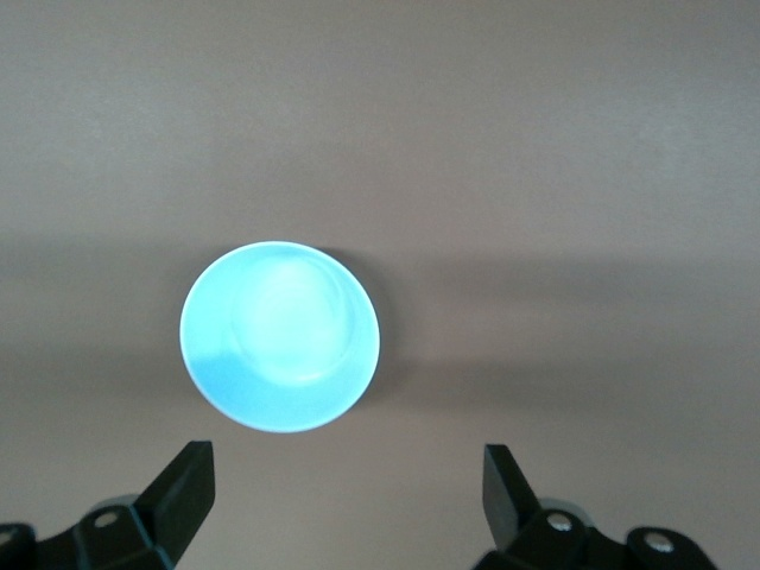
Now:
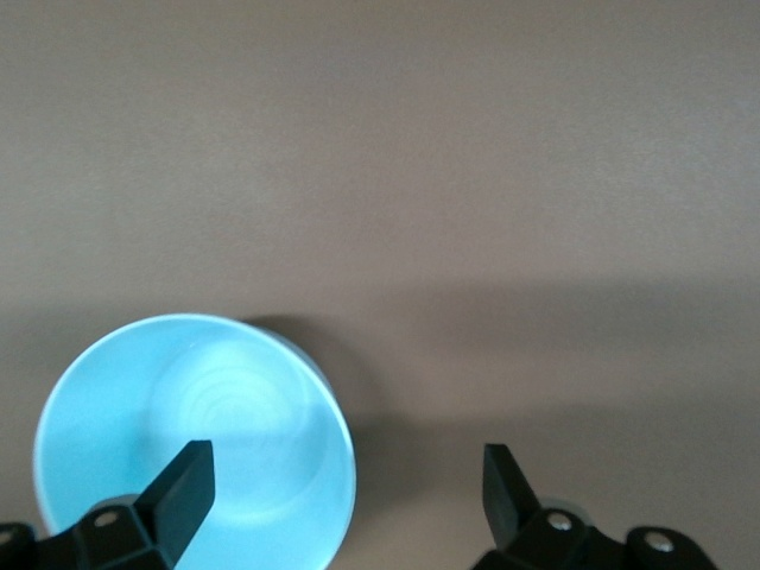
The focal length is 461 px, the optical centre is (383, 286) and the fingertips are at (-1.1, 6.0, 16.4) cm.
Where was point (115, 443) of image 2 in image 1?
[217, 333]
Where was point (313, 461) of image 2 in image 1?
[345, 342]
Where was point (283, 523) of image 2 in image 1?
[323, 381]
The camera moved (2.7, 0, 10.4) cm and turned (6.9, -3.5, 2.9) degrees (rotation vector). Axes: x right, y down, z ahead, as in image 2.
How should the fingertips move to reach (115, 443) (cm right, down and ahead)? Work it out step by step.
In image 1: (217, 333)
Lens distortion: small
Corrected for the turn = (217, 333) rotated by (-6.9, 3.5, -2.9) degrees = (249, 396)
Disparity in x = 249 - 115 = 134 px
Pixels from centre = 249 - 383 = -134 px
Depth = (focal length · move right - pixels from centre · move ahead) / disparity = (461 · 2.7 - (-134) · 10.4) / 134 = (1244.7 - (-1393.6)) / 134 = 2638.3 / 134 = 19.7 cm
Right of the camera = (x - centre x) · depth / focal length = (115 - 383) · 19.7 / 461 = -11.5 cm
Down from the camera = (y - centre y) · depth / focal length = (443 - 286) · 19.7 / 461 = 6.7 cm
Offset = (right, down, depth) - fingertips = (-11.5, 6.7, 19.7) - (-1.1, 6.0, 16.4) = (-10.4, 0.7, 3.3) cm
Between the fingers? no
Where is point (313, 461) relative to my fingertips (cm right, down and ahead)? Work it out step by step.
In image 1: (345, 342)
Lens distortion: small
Corrected for the turn = (345, 342) rotated by (-6.9, 3.5, -2.9) degrees = (377, 400)
Disparity in x = 377 - 313 = 64 px
Pixels from centre = 377 - 383 = -6 px
Depth = (focal length · move right - pixels from centre · move ahead) / disparity = (461 · 2.7 - (-6) · 10.4) / 64 = (1244.7 - (-62.4)) / 64 = 1307.1 / 64 = 20.4 cm
Right of the camera = (x - centre x) · depth / focal length = (313 - 383) · 20.4 / 461 = -3.1 cm
Down from the camera = (y - centre y) · depth / focal length = (461 - 286) · 20.4 / 461 = 7.7 cm
Offset = (right, down, depth) - fingertips = (-3.1, 7.7, 20.4) - (-1.1, 6.0, 16.4) = (-2.0, 1.7, 4.0) cm
Between the fingers? no
